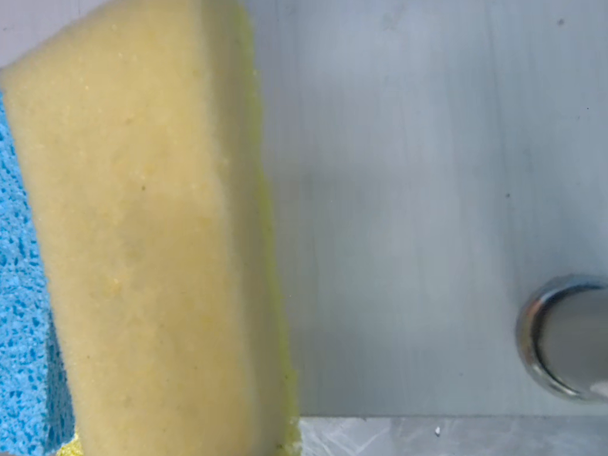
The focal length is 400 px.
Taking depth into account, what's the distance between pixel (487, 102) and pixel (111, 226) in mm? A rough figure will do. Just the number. 110
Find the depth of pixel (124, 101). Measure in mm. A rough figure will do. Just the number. 90
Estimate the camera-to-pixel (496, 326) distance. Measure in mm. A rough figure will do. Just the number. 119
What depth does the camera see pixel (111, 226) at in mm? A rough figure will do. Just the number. 94
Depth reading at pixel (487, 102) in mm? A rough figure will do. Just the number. 127
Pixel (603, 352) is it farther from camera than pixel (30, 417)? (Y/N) N.
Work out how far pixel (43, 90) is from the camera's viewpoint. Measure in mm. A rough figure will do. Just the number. 99
